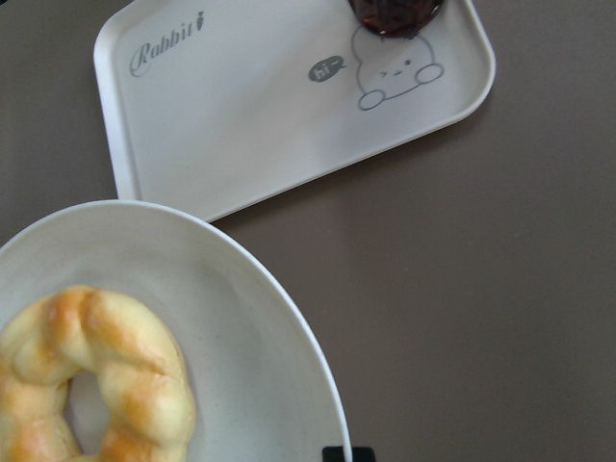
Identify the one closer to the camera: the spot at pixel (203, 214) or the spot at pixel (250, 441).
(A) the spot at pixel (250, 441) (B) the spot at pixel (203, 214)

(A) the spot at pixel (250, 441)

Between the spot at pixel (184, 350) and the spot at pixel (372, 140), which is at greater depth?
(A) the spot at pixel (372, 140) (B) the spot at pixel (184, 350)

(A) the spot at pixel (372, 140)

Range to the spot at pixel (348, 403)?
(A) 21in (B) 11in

(B) 11in

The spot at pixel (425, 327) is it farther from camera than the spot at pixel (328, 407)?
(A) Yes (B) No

(A) Yes

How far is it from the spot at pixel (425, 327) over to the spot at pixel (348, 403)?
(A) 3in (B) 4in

(A) 3in

